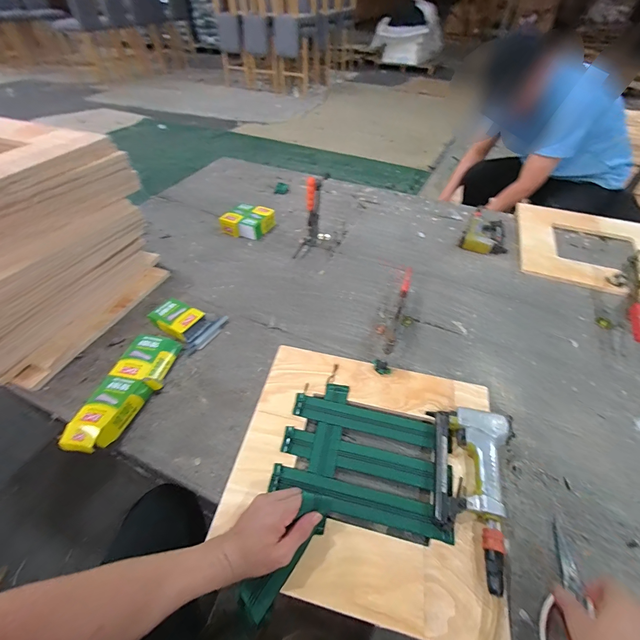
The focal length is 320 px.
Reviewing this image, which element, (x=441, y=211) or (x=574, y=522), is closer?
(x=574, y=522)

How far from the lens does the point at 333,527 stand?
0.483 m

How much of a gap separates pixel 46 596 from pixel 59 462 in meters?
0.957

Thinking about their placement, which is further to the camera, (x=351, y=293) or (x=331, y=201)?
(x=331, y=201)

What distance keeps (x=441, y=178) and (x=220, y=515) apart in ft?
8.278

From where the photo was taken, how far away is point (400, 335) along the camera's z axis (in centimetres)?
74.7

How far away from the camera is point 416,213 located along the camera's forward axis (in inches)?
45.49

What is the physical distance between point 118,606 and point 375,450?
0.394 meters

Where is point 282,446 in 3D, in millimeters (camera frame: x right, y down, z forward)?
(-67, 223, 559)

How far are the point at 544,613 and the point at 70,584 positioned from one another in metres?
0.564

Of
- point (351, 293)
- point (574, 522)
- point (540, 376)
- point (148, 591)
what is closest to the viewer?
point (148, 591)

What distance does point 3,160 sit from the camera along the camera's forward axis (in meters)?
0.570

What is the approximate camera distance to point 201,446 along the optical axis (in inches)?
22.60

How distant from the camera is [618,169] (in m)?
1.188

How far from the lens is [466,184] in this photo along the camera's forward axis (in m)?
1.516

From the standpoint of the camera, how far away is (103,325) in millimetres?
753

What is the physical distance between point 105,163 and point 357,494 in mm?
820

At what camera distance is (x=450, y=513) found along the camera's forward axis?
1.560 feet

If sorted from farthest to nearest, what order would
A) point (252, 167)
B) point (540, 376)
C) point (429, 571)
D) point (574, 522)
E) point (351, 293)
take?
point (252, 167) > point (351, 293) > point (540, 376) > point (574, 522) > point (429, 571)

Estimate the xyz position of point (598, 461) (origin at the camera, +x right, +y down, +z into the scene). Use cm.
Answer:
(49.4, 25.1, 56.3)

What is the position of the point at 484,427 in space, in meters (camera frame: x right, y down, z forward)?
(0.285, 0.186, 0.550)

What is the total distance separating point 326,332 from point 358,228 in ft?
1.599

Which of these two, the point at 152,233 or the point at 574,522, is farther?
the point at 152,233
